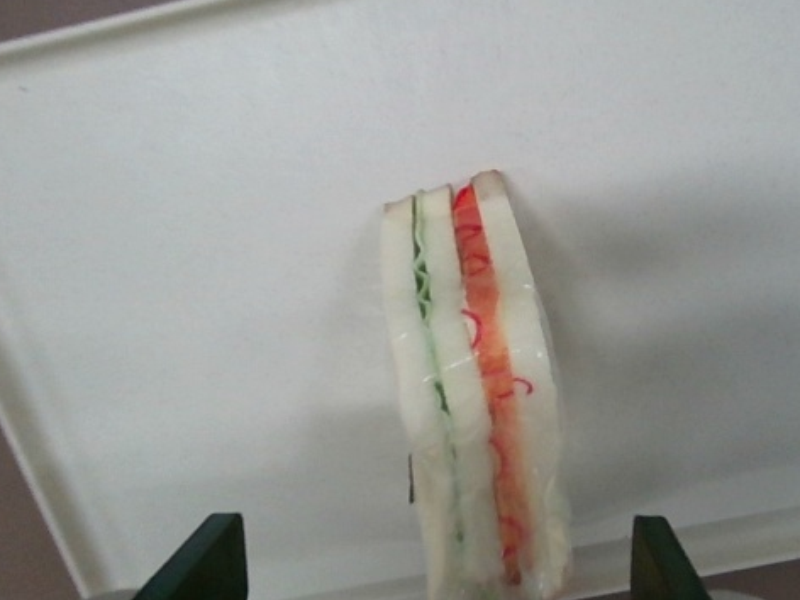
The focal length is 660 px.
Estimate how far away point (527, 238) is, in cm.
25.3
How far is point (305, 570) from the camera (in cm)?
29.6
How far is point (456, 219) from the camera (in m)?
0.234
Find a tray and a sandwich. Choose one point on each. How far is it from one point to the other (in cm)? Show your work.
Tray: pixel (760, 153), depth ≈ 24.4 cm
Sandwich: pixel (473, 409), depth ≈ 19.6 cm
Offset across the image ≈ 13.7 cm
Depth offset = 24.4 − 19.6 = 4.8 cm
Straight-line distance = √(offset across the image² + depth offset²) = √(13.7² + 4.8²) = 14.5 cm
